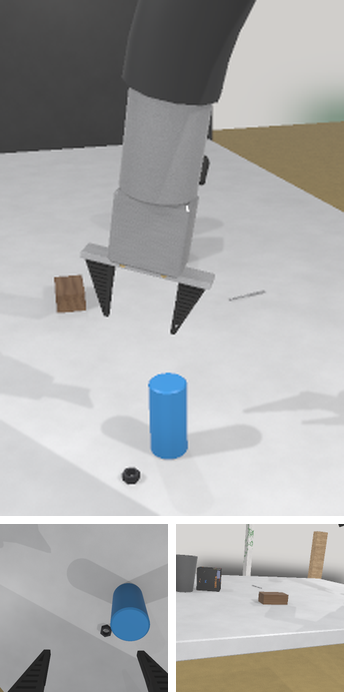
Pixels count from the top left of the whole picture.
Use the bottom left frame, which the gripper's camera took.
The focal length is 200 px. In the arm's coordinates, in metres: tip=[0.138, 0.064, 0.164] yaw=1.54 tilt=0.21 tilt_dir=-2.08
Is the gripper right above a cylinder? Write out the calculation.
Cylinder: pixel (129, 613)
Where the gripper would land: (106, 590)
Gap right in the picture ~ 0.024 m
Gap up in the picture ~ 0.006 m (measured parallel to the ground, though from here the point appears below the landing spot)
Picture right, in the arm's axes = (cos(yaw), sin(yaw)) = (cos(1.54), sin(1.54)) = (0.031, 1.000)
Picture up, in the arm's axes = (-sin(yaw), cos(yaw)) = (-1.000, 0.031)
Move = gap right * picture right + gap up * picture up = 0.024 * (0.031, 1.000) + 0.006 * (-1.000, 0.031) = (-0.005, 0.024) m
New position = tip + move = (0.138, 0.064) + (-0.005, 0.024) = (0.133, 0.088) m
Distance to move = sqrt((-0.005)**2 + 0.024**2) = 0.025 m
Lined up (within 0.02 m)? 0.025 >= 0.02, so no
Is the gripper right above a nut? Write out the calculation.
Nut: pixel (105, 633)
Where the gripper would land: (106, 590)
Gap right in the picture ~ 0.004 m
Gap up in the picture ~ -0.056 m
Picture right, in the arm's axes = (cos(yaw), sin(yaw)) = (cos(1.54), sin(1.54)) = (0.031, 1.000)
Picture up, in the arm's axes = (-sin(yaw), cos(yaw)) = (-1.000, 0.031)
Move = gap right * picture right + gap up * picture up = 0.004 * (0.031, 1.000) + (-0.056) * (-1.000, 0.031) = (0.056, 0.002) m
New position = tip + move = (0.138, 0.064) + (0.056, 0.002) = (0.194, 0.066) m
Distance to move = sqrt(0.056**2 + 0.002**2) = 0.056 m
Lined up (within 0.02 m)? 0.056 >= 0.02, so no
